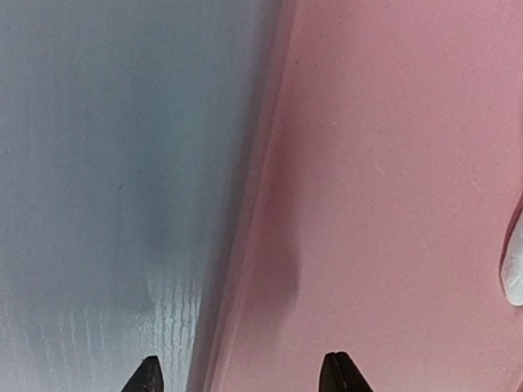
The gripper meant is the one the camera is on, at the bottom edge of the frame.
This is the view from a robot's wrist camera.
**In the end effector frame, what up/down move lines me up with the pink board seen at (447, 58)? A rough figure will do. Write numbers in words.**
Seven centimetres up

**From the jaws, how far left or right is the pink board? A rough figure will do. Write numbers in words.**
Seven centimetres to the right

**Looking down the gripper's axis, how far ahead of the tips is the pink board? A rough figure will do. Write numbers in words.**
Six centimetres

